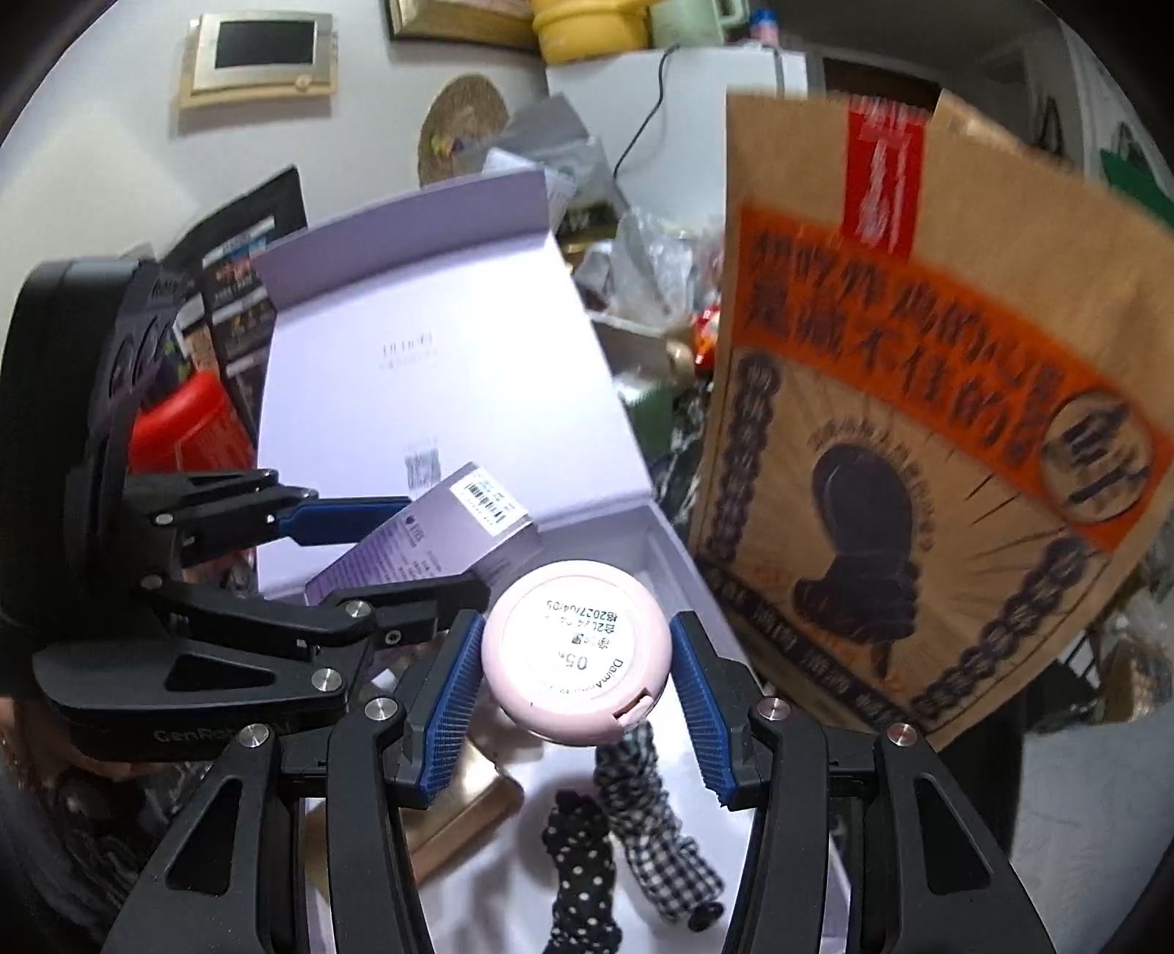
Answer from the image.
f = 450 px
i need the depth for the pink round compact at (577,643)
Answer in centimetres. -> 10.5 cm.
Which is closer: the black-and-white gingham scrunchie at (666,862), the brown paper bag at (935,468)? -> The brown paper bag.
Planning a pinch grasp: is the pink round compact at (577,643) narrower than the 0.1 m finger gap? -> Yep.
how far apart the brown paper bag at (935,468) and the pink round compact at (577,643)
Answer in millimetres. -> 107 mm.
